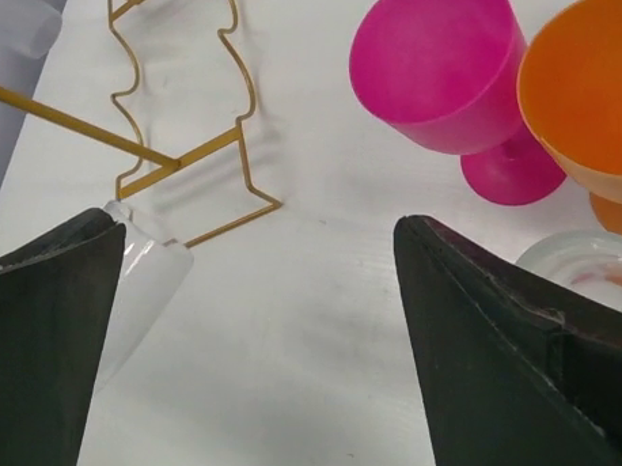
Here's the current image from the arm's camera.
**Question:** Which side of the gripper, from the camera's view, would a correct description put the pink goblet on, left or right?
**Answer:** right

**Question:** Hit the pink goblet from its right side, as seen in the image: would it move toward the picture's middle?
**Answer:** yes

